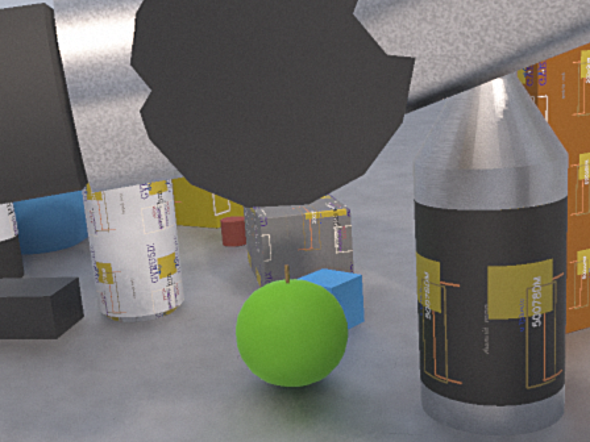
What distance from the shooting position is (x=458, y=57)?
217mm

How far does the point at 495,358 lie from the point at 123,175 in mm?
201

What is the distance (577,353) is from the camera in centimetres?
45.4

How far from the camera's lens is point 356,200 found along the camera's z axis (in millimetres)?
954

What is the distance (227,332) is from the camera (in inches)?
20.74

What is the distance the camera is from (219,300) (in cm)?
59.8

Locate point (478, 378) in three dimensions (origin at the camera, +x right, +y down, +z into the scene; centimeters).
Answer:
(8.5, 7.3, 36.1)

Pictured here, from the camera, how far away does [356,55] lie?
0.219m

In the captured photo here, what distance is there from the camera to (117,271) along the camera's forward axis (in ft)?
1.796

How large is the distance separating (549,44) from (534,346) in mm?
182

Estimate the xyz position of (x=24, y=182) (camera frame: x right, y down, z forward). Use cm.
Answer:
(-8.2, -1.2, 23.2)

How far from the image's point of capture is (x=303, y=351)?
1.328 ft
